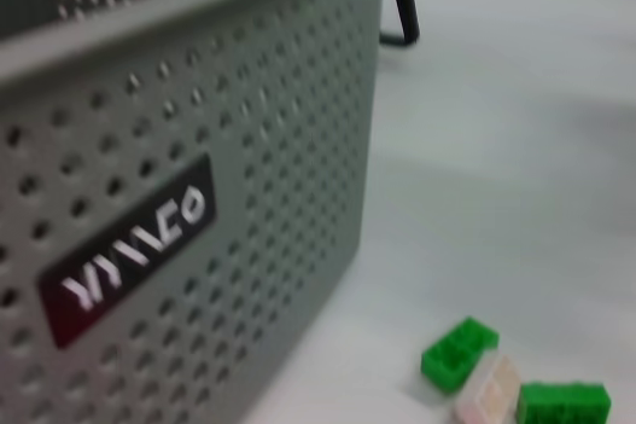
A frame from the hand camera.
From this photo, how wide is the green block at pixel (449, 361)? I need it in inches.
0.7 in.
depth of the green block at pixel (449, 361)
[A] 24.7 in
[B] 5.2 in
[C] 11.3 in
C
